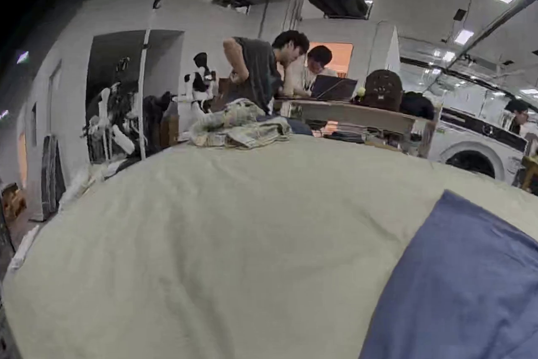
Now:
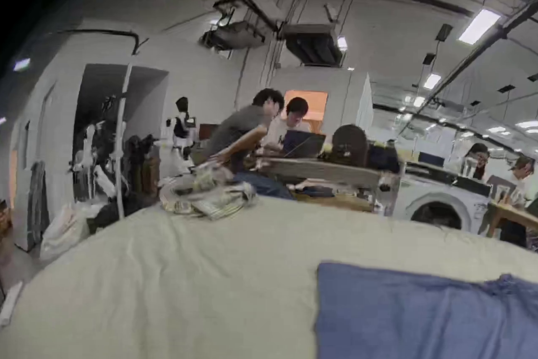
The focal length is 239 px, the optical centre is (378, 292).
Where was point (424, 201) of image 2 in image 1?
[459, 149]
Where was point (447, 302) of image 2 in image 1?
[496, 228]
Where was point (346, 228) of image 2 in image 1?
[386, 161]
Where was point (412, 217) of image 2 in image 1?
[447, 164]
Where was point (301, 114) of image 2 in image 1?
[324, 64]
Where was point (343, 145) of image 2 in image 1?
[376, 89]
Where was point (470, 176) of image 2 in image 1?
[506, 128]
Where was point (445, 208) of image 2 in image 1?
[479, 158]
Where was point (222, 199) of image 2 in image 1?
[256, 131]
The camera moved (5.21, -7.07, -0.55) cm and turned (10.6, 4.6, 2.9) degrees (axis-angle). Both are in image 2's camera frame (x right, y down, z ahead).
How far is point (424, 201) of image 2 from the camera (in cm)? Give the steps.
Match in image 1: (459, 149)
Lens distortion: too large to triangulate
Depth ≈ 138.6 cm
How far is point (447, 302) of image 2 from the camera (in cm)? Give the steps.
Match in image 1: (496, 228)
Lens distortion: too large to triangulate
Depth ≈ 43.4 cm
